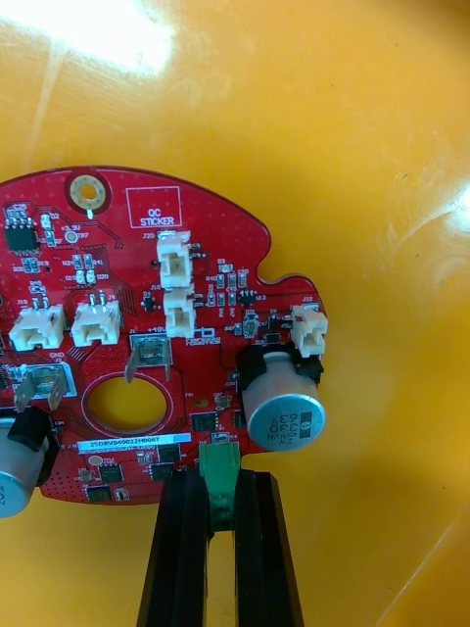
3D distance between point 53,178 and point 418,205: 7.8 centimetres
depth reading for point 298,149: 8.0 centimetres
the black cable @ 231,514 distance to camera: Can't see any black cable
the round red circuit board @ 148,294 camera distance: 8.4 centimetres
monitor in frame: N
